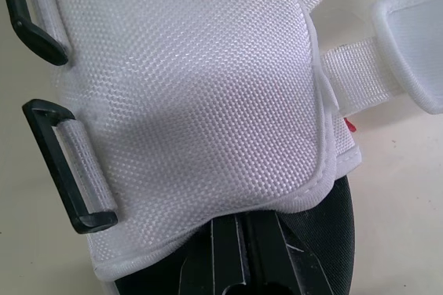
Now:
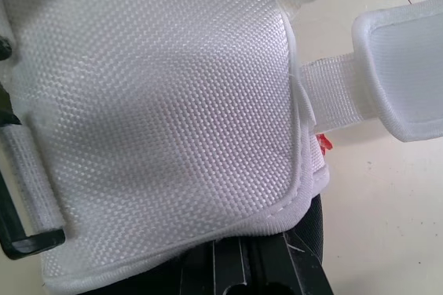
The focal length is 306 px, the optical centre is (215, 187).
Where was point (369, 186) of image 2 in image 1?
[399, 163]
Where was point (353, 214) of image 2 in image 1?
[386, 190]
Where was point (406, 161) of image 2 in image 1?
[433, 138]
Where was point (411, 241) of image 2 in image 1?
out of view
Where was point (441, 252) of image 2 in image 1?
out of view
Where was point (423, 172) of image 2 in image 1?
out of view
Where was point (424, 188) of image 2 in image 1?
out of view
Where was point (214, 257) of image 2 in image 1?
on the gripper
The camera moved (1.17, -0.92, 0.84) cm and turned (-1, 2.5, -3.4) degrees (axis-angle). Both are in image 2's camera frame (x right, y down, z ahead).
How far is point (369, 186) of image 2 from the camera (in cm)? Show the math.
Same point in image 1: (399, 163)
Lens distortion: small
With the camera's turn undone = (399, 163) rotated by (1, -2.5, 3.4) degrees = (383, 169)
Disparity in y = 169 - 186 = -17 px
Pixels from centre = 169 - 187 = -18 px
Depth = (focal length * move down - pixels from centre * move ahead) / disparity = (306 * (-0.92) - (-18) * 0.84) / (-17) = (-281.52 - (-15.12)) / (-17) = -266.4 / (-17) = 15.7 cm
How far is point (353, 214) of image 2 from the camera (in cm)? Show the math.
Same point in image 1: (386, 190)
Lens distortion: small
With the camera's turn undone = (386, 190) rotated by (1, -2.5, 3.4) degrees = (369, 194)
Disparity in y = 194 - 214 = -20 px
Pixels from centre = 194 - 187 = 7 px
Depth = (focal length * move down - pixels from centre * move ahead) / disparity = (306 * (-0.92) - 7 * 0.84) / (-20) = (-281.52 - 5.88) / (-20) = -287.4 / (-20) = 14.4 cm
